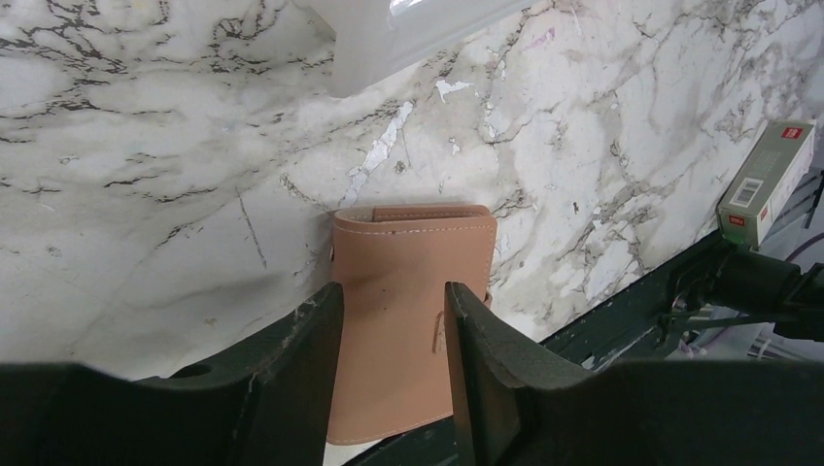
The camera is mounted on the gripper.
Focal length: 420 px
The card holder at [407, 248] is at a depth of 165 mm.
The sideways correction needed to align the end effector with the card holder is 4 mm right.
